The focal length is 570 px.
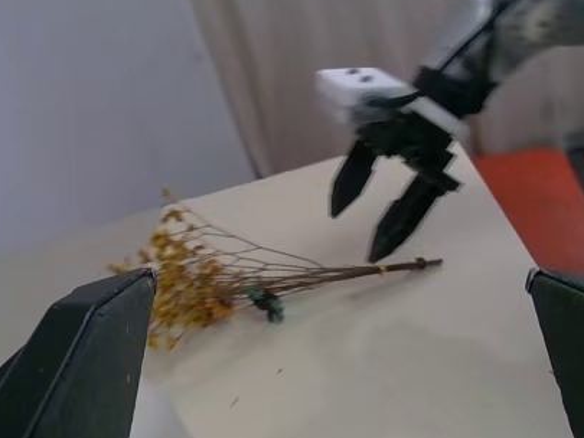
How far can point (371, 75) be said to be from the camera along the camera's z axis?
41.6cm

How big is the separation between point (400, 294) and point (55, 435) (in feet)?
1.49

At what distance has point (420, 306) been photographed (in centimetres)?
47.8

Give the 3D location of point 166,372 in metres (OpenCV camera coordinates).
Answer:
(-0.113, 0.139, 0.504)

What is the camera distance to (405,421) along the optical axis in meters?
0.39

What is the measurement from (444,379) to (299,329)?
0.14 m

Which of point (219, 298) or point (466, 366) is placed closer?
point (466, 366)

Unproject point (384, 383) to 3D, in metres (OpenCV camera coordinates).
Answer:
(0.069, 0.124, 0.420)

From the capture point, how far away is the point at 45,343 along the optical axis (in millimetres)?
72

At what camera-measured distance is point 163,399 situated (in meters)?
0.33

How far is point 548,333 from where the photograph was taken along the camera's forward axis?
0.314 ft

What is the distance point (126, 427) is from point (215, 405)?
388mm

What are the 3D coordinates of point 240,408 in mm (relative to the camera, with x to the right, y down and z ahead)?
(-41, 150, 441)

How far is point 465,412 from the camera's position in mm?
377

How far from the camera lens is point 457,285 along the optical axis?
0.48m

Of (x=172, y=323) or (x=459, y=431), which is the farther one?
(x=172, y=323)

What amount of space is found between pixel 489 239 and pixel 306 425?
24.4 cm

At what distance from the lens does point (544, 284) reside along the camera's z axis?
95 mm

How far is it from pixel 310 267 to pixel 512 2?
296 millimetres

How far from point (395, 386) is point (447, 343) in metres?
0.06

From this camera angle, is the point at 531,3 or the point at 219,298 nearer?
the point at 531,3
